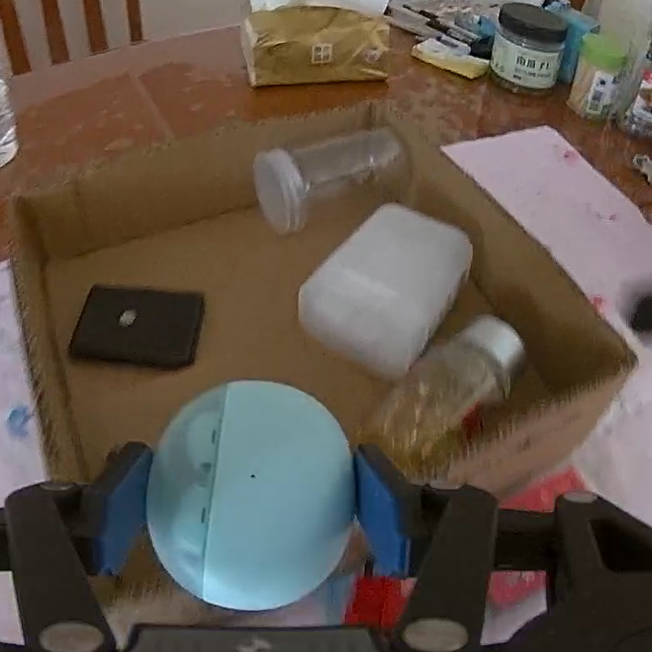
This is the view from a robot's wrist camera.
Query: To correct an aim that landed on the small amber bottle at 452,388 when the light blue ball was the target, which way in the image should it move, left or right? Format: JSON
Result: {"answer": "left"}
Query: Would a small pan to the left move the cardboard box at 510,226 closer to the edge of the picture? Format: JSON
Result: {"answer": "yes"}
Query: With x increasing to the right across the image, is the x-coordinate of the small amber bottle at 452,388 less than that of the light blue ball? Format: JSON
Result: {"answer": "no"}
